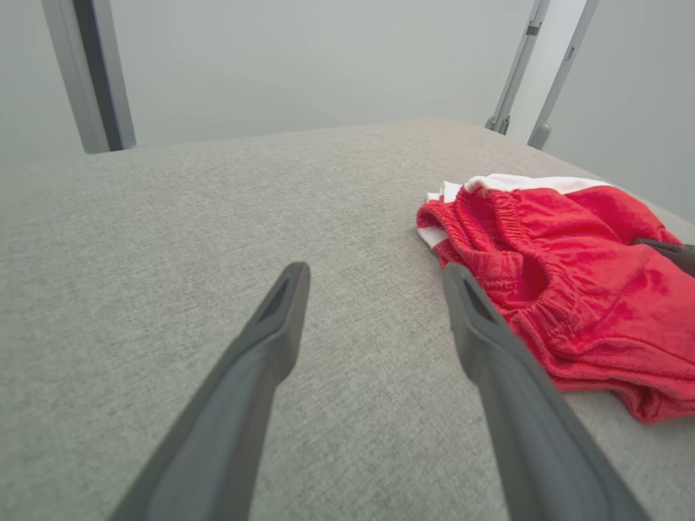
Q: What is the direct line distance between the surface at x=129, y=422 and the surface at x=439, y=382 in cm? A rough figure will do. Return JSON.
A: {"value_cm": 12}
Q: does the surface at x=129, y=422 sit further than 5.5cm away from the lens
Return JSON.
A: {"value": true}
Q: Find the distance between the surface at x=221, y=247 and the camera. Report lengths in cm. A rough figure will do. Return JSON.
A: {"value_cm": 20}
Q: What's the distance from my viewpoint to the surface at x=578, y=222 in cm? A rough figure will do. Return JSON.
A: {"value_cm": 21}
